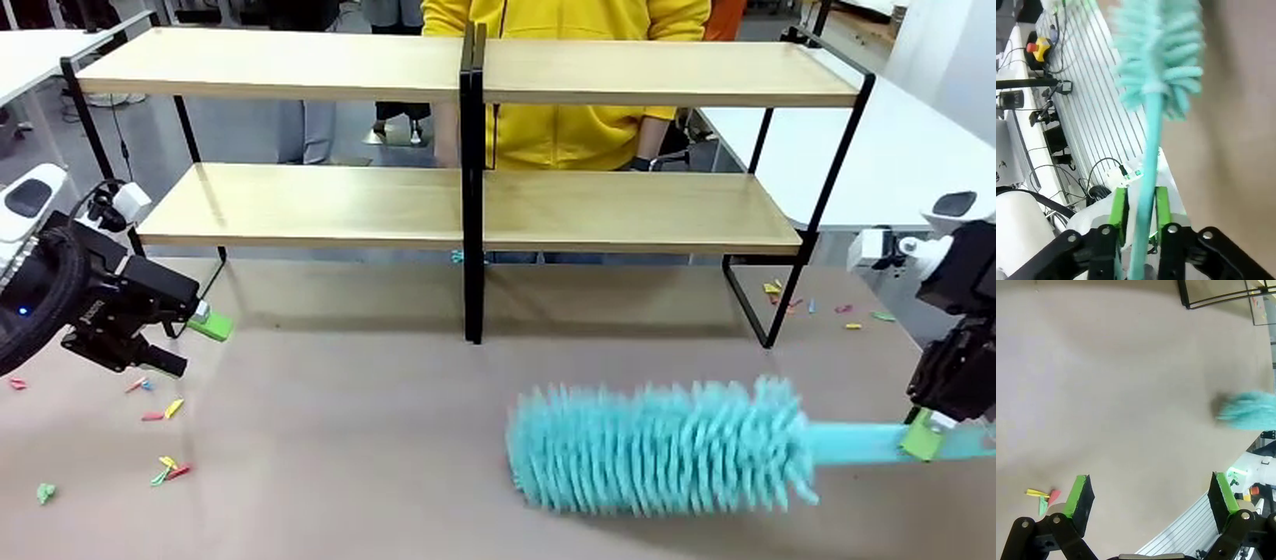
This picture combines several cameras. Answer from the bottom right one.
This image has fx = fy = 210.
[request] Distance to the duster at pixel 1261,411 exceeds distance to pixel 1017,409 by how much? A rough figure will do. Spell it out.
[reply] twenty-three centimetres
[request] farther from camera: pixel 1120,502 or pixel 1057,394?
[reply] pixel 1120,502
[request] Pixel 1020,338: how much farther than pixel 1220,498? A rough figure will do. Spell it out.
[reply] eight centimetres
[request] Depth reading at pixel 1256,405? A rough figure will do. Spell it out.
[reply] forty-three centimetres
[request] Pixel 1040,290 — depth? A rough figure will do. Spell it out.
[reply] nineteen centimetres
